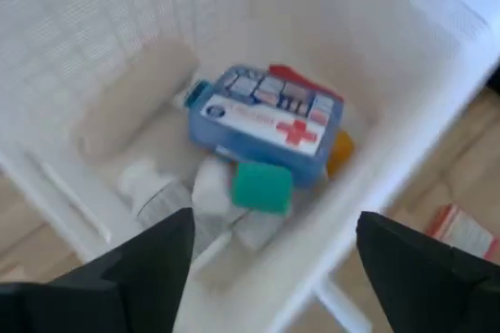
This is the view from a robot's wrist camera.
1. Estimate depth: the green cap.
About 30.5 centimeters from the camera.
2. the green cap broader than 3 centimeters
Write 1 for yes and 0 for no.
1
